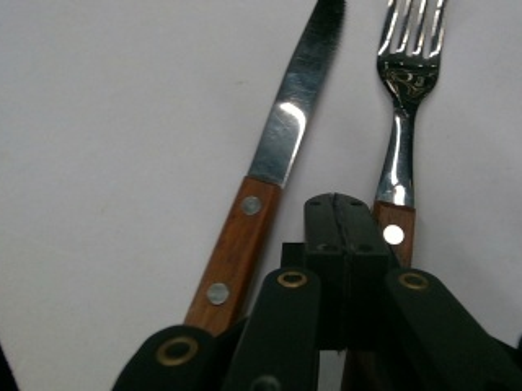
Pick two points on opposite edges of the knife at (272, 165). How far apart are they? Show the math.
Physical size: about 1.3 cm
Edges: (253, 158), (290, 173)
Size in the image = sqrt((290 - 253)^2 + (173 - 158)^2) = 40 px
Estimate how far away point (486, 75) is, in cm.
13.4
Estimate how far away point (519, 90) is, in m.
0.131
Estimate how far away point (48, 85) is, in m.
0.137
